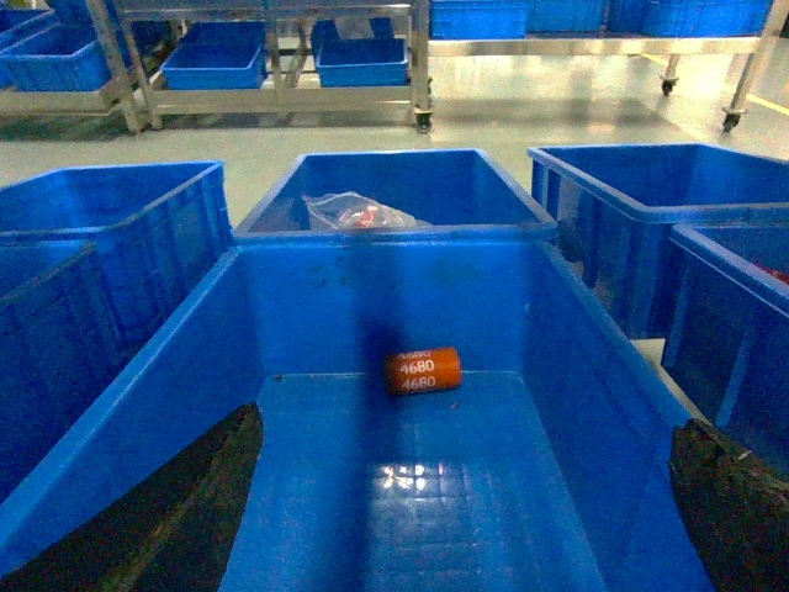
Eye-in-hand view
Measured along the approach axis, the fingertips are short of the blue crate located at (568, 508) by 193 mm.
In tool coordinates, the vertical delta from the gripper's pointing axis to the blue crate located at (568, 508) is 278 mm down.
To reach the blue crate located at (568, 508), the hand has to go right.
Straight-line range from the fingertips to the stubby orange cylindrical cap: 428 mm.
